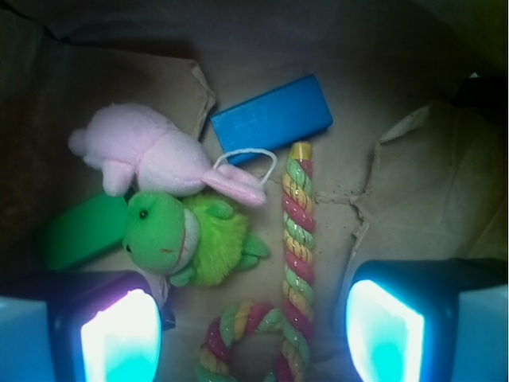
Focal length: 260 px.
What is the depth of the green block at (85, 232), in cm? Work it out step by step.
Real size ≈ 3.3 cm
Edges: (73, 208), (97, 255)
Size in pixels = √((97 − 73)² + (255 − 208)²) = 53 px
Distance from the camera = focal length × real size / size in pixels = 260 × 3.3 / 53 = 16.2 cm
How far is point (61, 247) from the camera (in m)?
0.158
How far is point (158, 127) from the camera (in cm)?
13.4
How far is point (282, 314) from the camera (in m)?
0.165
